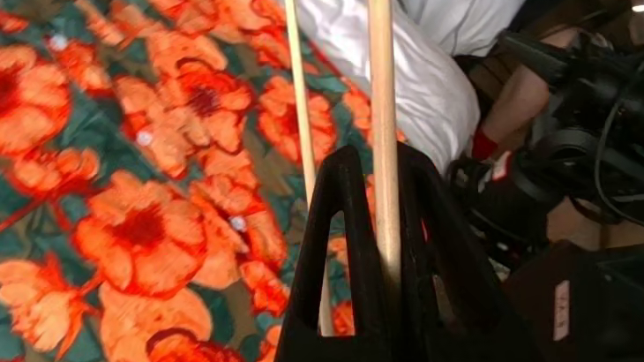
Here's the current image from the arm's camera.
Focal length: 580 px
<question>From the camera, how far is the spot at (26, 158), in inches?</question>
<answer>16.3 in from the camera.</answer>
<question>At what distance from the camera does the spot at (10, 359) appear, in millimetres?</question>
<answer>Around 348 mm.</answer>
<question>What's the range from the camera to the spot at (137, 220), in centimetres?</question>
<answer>About 43.7 cm.</answer>
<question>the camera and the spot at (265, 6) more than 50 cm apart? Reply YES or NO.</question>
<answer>YES.</answer>
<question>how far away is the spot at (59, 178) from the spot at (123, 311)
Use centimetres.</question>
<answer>Looks like 10.9 cm.</answer>
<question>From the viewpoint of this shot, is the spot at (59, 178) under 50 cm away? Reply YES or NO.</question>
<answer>YES.</answer>
